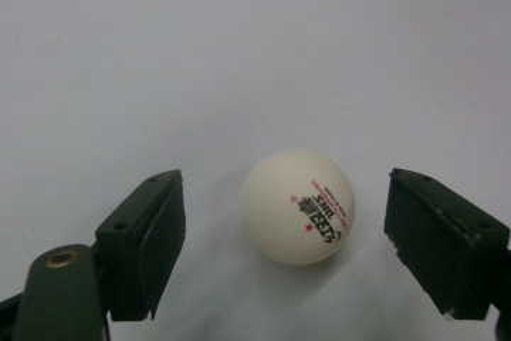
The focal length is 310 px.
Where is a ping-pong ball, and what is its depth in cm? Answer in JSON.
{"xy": [298, 202], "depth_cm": 9.0}
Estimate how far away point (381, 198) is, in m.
0.136
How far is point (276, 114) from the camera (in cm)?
16.3
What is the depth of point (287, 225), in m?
0.092
